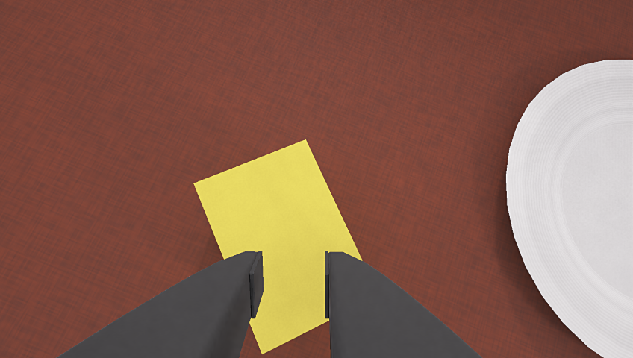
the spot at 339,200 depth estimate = 284 mm
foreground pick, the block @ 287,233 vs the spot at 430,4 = the block @ 287,233
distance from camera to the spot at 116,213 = 263 mm
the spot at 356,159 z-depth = 293 mm
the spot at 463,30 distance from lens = 333 mm
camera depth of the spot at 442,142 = 305 mm
